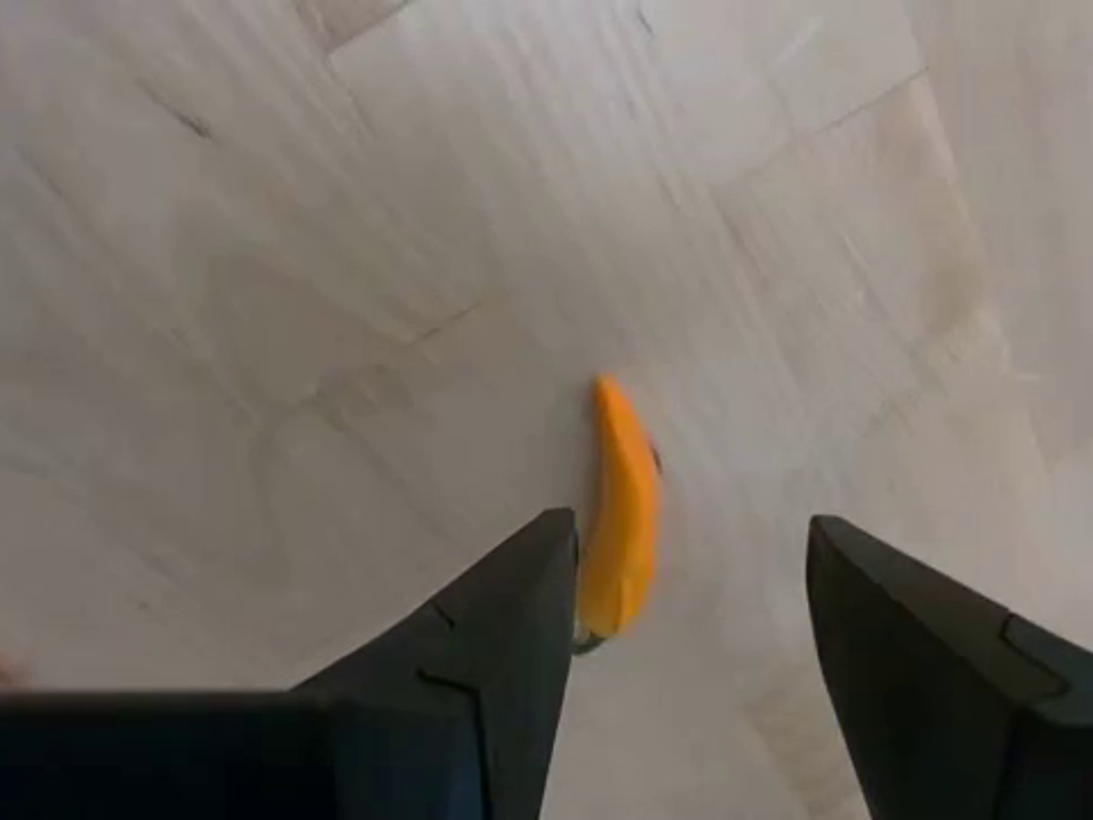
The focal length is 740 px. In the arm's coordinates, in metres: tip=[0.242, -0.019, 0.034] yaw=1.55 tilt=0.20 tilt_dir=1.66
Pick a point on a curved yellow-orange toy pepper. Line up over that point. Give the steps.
Curved yellow-orange toy pepper: at (618, 568)
Where the gripper would land: (646, 445)
Error right in the image ≈ -0.005 m
Error up in the image ≈ -0.026 m
Image right, in the arm's axes = (cos(yaw), sin(yaw)) = (cos(1.55), sin(1.55)) = (0.021, 1.000)
Image up, in the arm's axes = (-sin(yaw), cos(yaw)) = (-1.000, 0.021)
Move = error right × image right + error up × image up = -0.005 × (0.021, 1.000) + (-0.026) × (-1.000, 0.021) = (0.026, -0.006) m
New position = tip + move = (0.242, -0.019) + (0.026, -0.006) = (0.268, -0.025) m
Length of the move = √(0.026² + (-0.006)²) = 0.027 m
Lined up before the move (within 0.02 m)? 0.027 ≥ 0.02, so no
